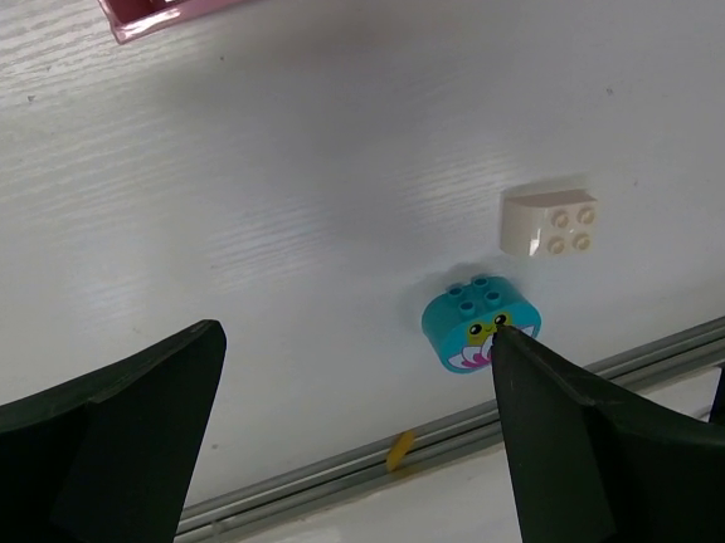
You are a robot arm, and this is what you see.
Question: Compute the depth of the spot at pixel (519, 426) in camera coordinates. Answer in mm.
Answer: The estimated depth of the spot at pixel (519, 426) from the camera is 116 mm.

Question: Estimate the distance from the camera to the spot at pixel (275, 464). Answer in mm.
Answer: From the lens, the spot at pixel (275, 464) is about 333 mm away.

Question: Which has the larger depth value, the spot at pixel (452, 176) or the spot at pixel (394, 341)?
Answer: Out of the spot at pixel (452, 176) and the spot at pixel (394, 341), the one further from the camera is the spot at pixel (394, 341).

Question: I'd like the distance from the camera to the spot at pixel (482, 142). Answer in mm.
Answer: Along the camera's viewing axis, the spot at pixel (482, 142) is 256 mm out.

